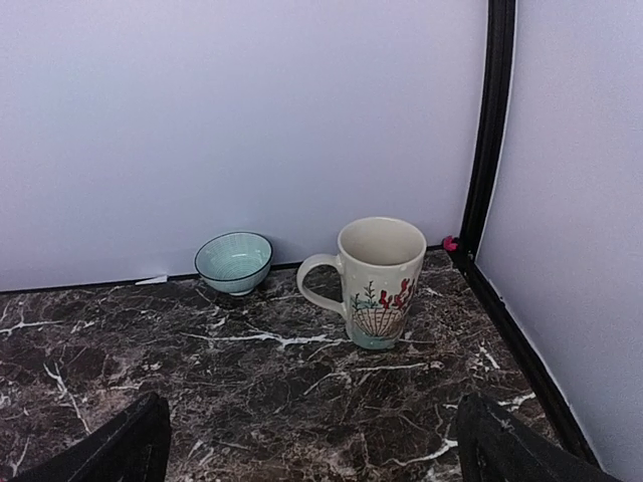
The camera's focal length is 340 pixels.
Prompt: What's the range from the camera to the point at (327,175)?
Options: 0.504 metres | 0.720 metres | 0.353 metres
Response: 0.504 metres

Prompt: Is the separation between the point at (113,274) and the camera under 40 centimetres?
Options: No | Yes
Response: No

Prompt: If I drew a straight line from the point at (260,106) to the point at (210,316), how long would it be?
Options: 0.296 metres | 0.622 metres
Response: 0.296 metres

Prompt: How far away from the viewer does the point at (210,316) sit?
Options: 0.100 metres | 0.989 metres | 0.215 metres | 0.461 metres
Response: 0.461 metres

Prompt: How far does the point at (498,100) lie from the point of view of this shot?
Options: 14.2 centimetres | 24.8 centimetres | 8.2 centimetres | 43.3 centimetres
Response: 43.3 centimetres

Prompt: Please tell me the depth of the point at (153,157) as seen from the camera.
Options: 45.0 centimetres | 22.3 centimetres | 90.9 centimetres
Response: 45.0 centimetres

